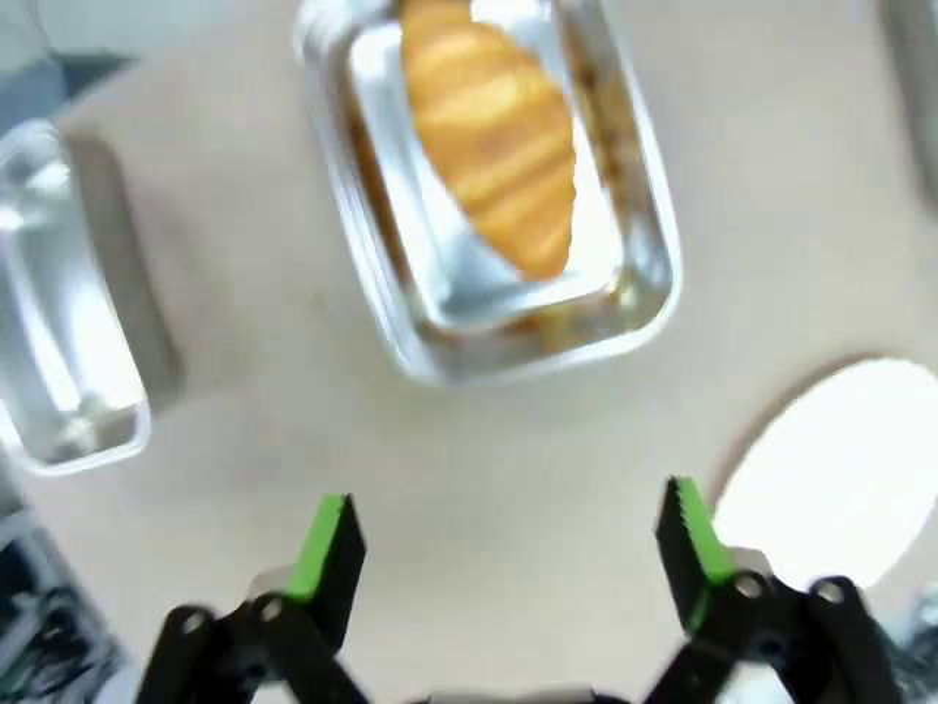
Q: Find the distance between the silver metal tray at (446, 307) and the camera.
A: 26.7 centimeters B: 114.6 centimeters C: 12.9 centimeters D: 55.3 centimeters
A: A: 26.7 centimeters
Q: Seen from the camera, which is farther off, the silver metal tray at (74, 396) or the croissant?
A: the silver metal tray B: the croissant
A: A: the silver metal tray
